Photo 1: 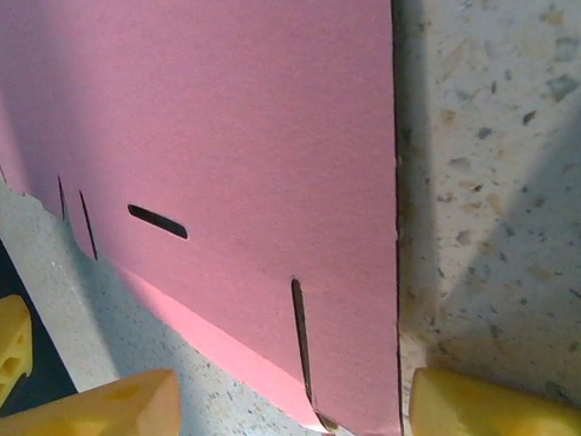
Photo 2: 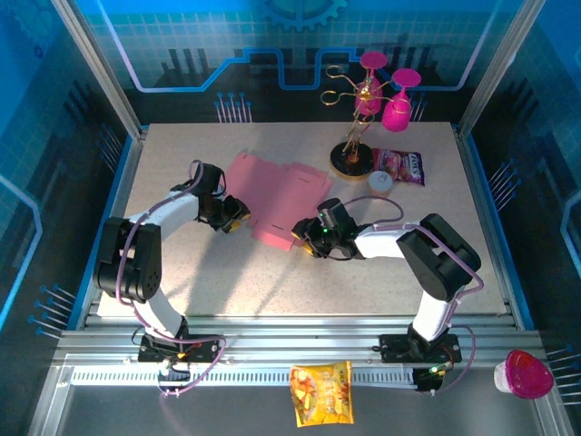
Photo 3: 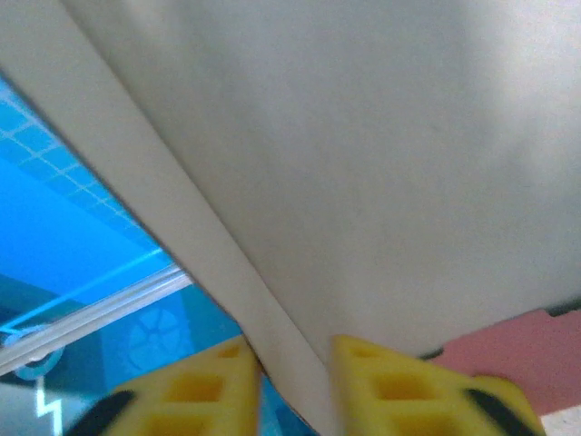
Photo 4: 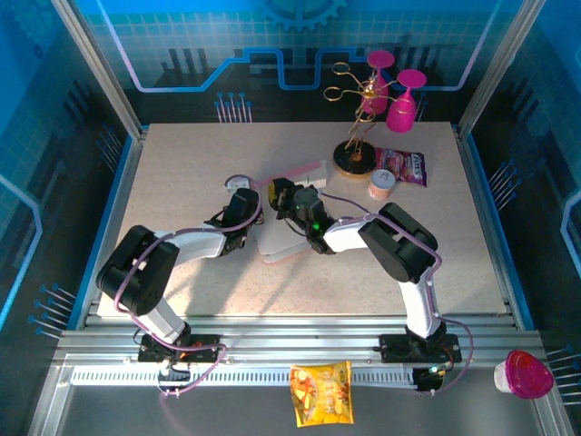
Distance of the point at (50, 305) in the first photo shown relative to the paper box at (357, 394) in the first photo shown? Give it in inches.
16.7
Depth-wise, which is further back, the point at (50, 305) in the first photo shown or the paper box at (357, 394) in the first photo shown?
point at (50, 305) in the first photo shown
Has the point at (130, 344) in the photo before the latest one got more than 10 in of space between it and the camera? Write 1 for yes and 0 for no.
1
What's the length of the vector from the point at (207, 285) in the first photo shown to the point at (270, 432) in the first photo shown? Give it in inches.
2.3
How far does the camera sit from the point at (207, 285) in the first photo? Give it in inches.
6.0
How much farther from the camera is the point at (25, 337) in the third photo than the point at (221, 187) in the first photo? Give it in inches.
24.2
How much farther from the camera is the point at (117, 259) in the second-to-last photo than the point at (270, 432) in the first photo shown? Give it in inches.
19.1
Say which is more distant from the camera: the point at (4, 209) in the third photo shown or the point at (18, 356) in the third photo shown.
point at (18, 356) in the third photo shown
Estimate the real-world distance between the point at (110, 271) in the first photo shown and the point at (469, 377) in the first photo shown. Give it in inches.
7.7
